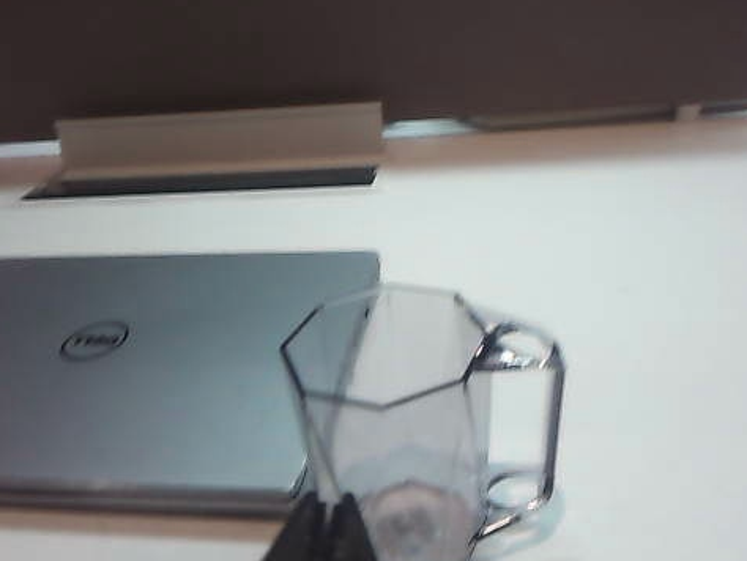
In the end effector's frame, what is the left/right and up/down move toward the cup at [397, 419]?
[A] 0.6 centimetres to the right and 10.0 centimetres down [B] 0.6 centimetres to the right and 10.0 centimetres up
[A] 0.6 centimetres to the right and 10.0 centimetres down
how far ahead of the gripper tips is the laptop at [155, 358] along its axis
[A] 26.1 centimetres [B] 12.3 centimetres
[A] 26.1 centimetres
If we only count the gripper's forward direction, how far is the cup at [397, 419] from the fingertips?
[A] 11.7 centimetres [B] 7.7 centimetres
[A] 11.7 centimetres
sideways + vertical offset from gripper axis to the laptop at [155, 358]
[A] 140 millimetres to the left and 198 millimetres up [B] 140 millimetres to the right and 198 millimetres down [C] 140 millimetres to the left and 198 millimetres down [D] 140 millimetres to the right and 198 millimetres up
[C] 140 millimetres to the left and 198 millimetres down
